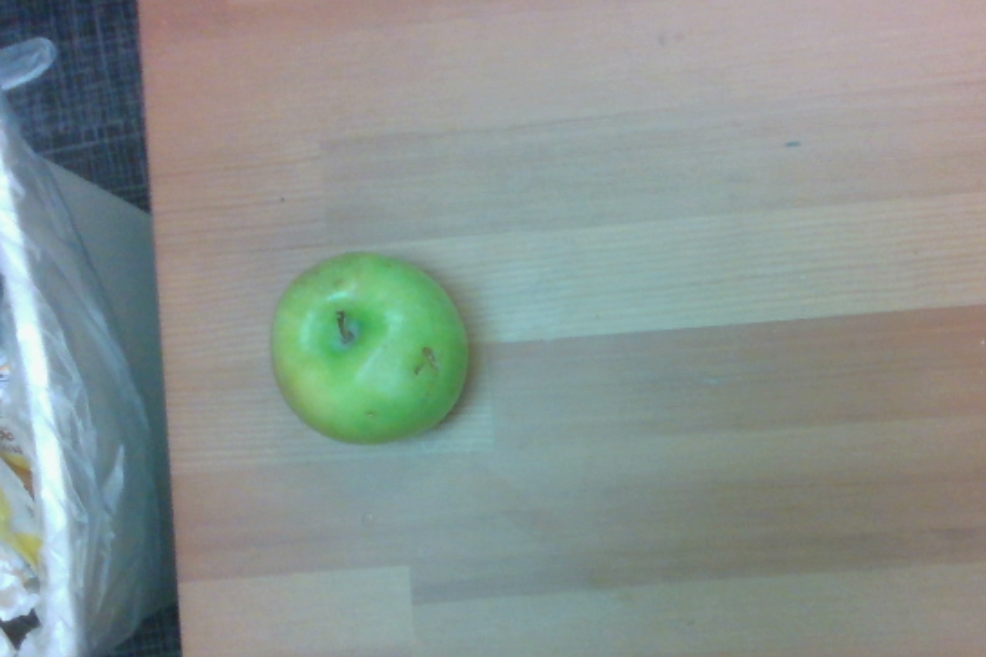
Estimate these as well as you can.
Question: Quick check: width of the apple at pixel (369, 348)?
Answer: 6.5 cm.

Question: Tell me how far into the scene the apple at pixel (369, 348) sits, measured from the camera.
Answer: 36.1 cm.

